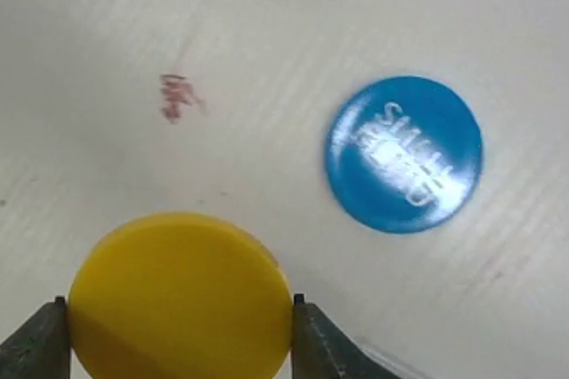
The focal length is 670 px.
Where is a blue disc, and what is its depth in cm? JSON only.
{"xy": [402, 145], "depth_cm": 21.5}
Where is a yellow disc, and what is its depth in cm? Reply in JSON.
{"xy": [178, 304], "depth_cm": 14.1}
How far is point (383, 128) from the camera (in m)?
0.21
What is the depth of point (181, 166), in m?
0.22
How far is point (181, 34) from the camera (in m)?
0.22
